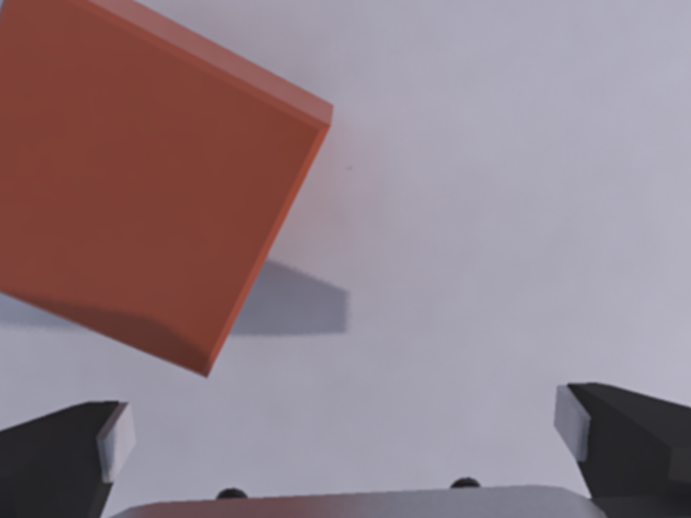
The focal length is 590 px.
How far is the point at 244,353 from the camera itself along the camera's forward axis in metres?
0.165

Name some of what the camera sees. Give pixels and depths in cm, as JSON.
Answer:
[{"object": "block", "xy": [122, 170], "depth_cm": 9.7}]

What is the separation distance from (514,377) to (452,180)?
61 millimetres

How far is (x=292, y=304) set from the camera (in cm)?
16.1

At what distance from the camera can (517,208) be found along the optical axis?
153mm

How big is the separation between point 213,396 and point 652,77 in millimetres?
144

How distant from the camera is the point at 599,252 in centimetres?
15.7

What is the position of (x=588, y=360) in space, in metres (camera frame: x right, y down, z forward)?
(0.070, 0.029, 0.167)

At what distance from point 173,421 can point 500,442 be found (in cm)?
9.6

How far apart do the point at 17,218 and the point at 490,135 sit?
10.5cm

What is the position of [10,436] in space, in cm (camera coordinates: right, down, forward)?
(-5.9, 3.1, 10.7)

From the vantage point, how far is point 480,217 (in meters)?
0.153

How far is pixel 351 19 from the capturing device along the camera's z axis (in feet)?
0.452

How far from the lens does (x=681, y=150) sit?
5.83 inches

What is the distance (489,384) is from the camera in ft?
0.555
